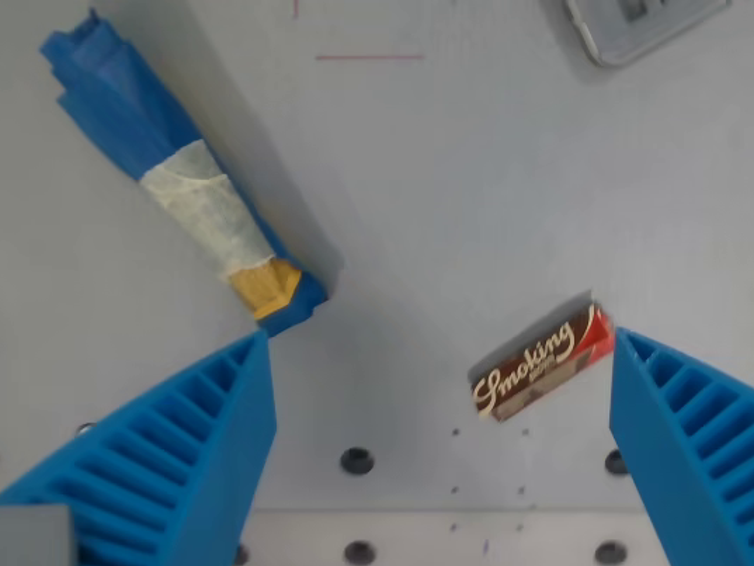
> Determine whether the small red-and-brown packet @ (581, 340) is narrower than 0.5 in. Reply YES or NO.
NO.
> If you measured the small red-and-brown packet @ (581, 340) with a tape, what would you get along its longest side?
3.0 in.
